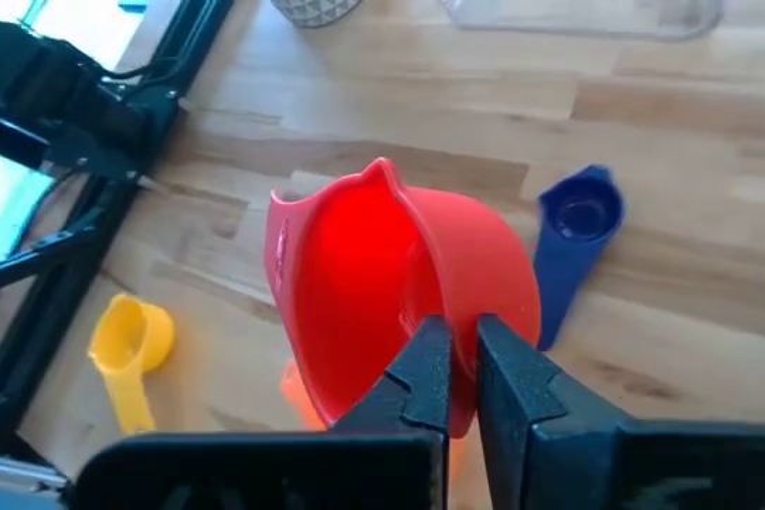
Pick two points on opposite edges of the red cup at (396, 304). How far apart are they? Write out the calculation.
Physical span: about 8.3 cm
Edges: (290, 339), (530, 262)
Span in the image = sqrt((530 - 290)^2 + (339 - 262)^2) = 252 px
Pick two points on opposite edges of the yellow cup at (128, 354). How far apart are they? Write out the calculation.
Physical span: about 10.4 cm
Edges: (116, 414), (140, 301)
Span in the image = sqrt((140 - 116)^2 + (414 - 301)^2) = 116 px
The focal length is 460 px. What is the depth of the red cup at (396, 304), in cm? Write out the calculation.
Depth = focal length * physical span / span in the image = 460 * 8.3 / 252 = 15.2 cm
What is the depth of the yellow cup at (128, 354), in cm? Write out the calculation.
Depth = focal length * physical span / span in the image = 460 * 10.4 / 116 = 41.2 cm
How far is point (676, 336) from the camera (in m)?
0.294
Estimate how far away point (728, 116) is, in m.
0.324
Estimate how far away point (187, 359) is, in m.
0.441
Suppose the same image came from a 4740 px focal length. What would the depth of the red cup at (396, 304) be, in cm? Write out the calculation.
Depth = focal length * physical span / span in the image = 4740 * 8.3 / 252 = 156.1 cm
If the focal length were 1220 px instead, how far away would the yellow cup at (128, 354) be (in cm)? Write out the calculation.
Depth = focal length * physical span / span in the image = 1220 * 10.4 / 116 = 109.4 cm
